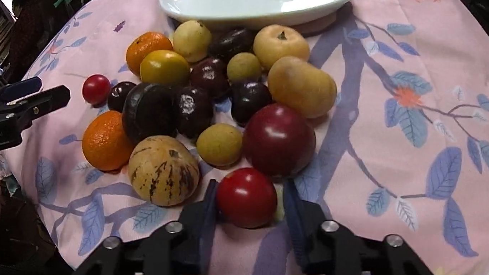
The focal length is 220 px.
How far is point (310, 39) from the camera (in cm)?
19.7
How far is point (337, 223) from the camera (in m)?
0.077
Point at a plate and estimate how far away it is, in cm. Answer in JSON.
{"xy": [198, 7], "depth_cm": 24.9}
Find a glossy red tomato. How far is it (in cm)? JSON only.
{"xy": [246, 197], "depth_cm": 10.0}
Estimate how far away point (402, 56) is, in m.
0.173
